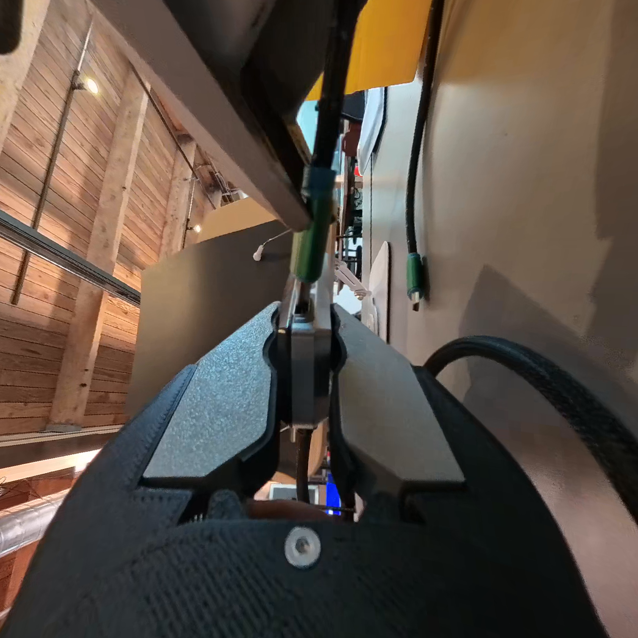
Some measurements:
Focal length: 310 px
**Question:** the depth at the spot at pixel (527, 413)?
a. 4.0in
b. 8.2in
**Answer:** a

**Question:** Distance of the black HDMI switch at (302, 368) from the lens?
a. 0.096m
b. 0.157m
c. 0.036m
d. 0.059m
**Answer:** a

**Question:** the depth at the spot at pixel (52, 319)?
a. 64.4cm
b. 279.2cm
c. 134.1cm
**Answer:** b

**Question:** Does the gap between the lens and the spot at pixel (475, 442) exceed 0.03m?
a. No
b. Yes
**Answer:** b

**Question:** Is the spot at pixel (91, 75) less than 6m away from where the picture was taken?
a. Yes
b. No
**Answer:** a

